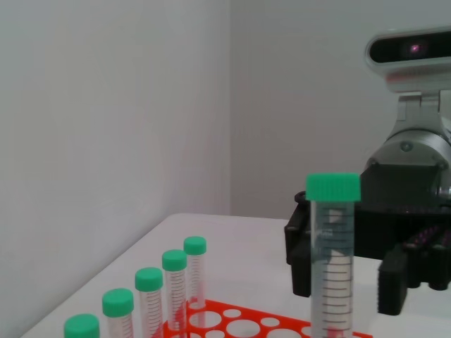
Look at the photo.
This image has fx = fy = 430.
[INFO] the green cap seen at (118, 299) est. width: 0.8 inches
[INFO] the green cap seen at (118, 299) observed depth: 11.3 inches
